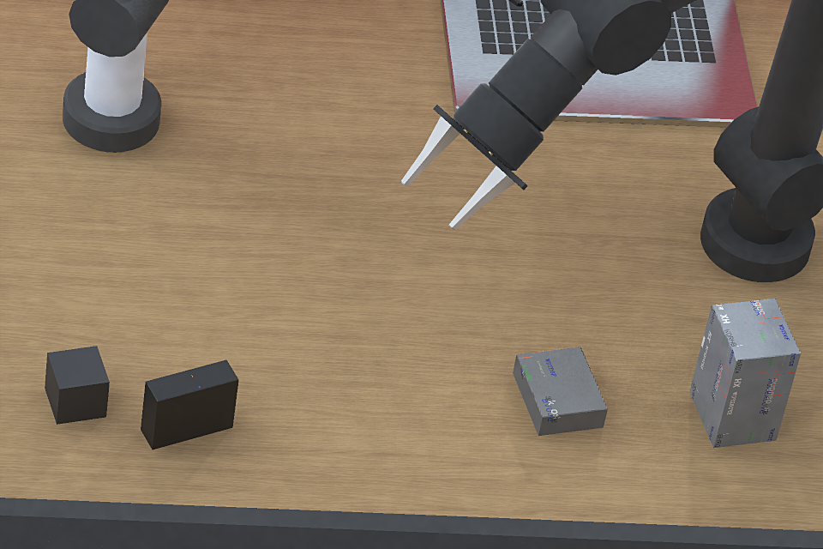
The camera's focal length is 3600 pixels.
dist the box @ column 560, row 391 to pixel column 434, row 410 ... 0.13 m.
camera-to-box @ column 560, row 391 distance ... 3.59 m.
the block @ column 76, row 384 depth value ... 3.49 m.
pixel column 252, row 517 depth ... 3.07 m.
